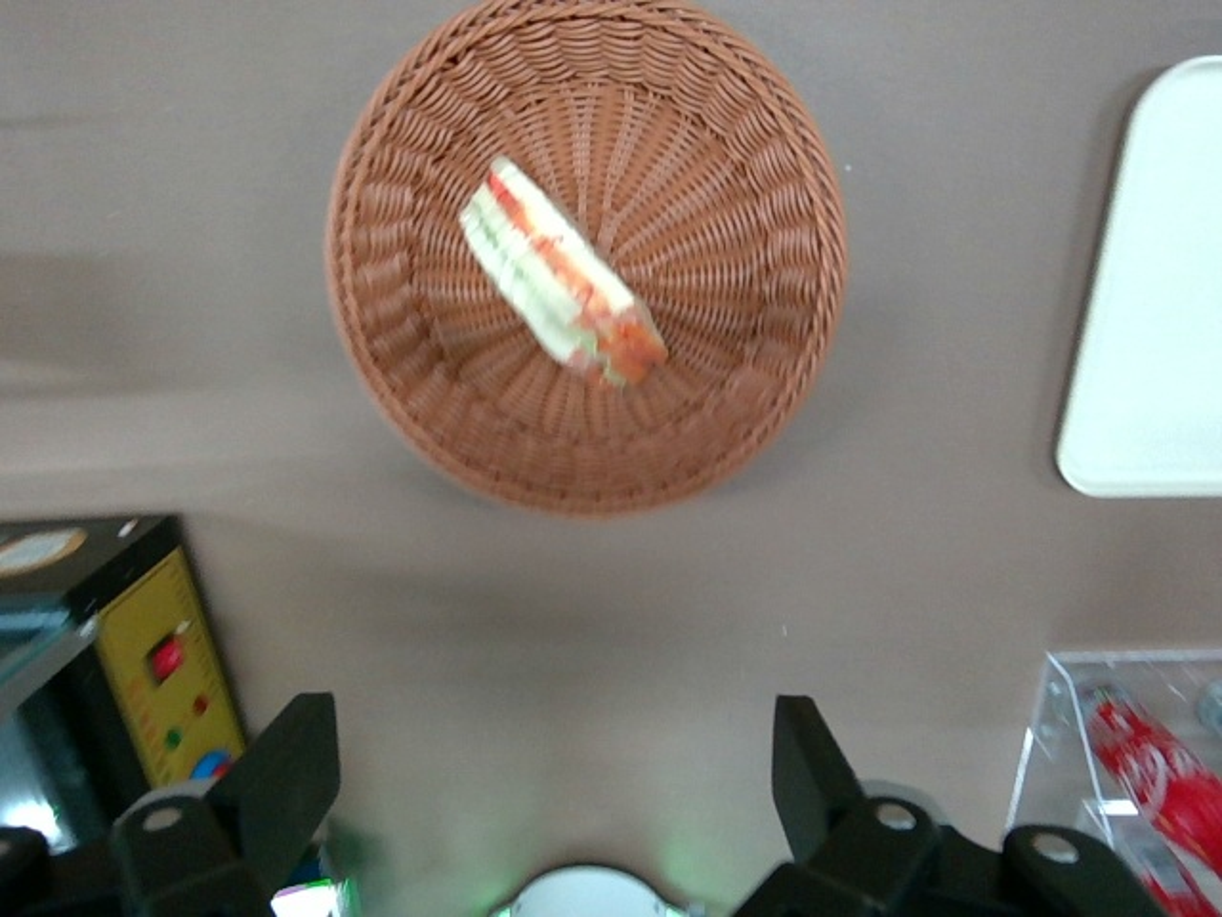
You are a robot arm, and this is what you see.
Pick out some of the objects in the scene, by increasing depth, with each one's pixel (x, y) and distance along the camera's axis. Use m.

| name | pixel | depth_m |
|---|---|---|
| wrapped sandwich | [569, 298] | 0.360 |
| brown wicker basket | [694, 167] | 0.434 |
| black and yellow machine | [115, 684] | 0.459 |
| red soda bottle | [1169, 786] | 0.471 |
| white plastic tray | [1142, 417] | 0.491 |
| clear plastic container | [1058, 780] | 0.603 |

